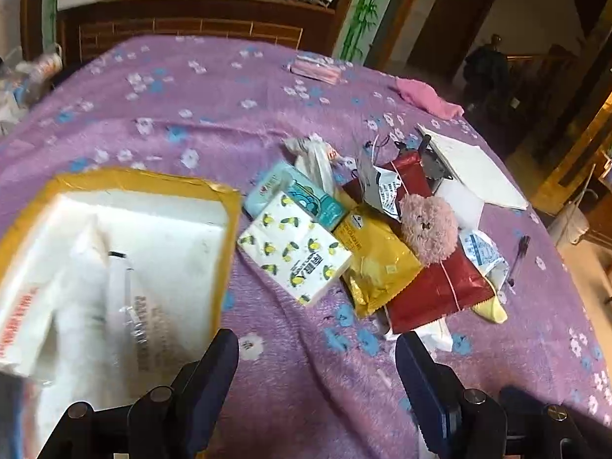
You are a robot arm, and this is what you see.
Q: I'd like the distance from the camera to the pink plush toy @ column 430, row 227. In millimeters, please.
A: The pink plush toy @ column 430, row 227 lies at roughly 203 mm from the camera.
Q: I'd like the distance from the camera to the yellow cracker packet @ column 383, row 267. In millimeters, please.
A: The yellow cracker packet @ column 383, row 267 lies at roughly 210 mm from the camera.
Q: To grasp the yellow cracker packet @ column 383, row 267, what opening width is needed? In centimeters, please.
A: For the yellow cracker packet @ column 383, row 267, the width is 6.9 cm.
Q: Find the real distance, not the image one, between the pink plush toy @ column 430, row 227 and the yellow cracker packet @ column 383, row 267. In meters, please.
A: The yellow cracker packet @ column 383, row 267 lies at a distance from the pink plush toy @ column 430, row 227 of about 0.044 m.
